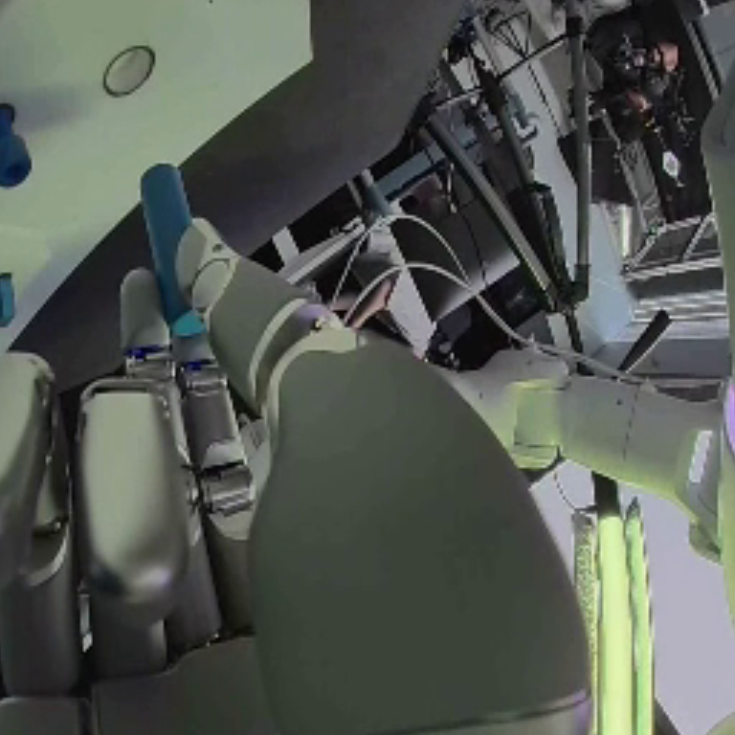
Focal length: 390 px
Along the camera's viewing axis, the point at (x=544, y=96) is 270 centimeters out.
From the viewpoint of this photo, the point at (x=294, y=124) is 29 centimeters away.
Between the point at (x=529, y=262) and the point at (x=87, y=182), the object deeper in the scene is the point at (x=529, y=262).
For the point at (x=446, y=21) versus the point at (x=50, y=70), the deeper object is the point at (x=446, y=21).
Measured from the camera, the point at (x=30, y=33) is 7 centimeters away.
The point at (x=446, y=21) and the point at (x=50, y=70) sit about 30 centimeters from each other.
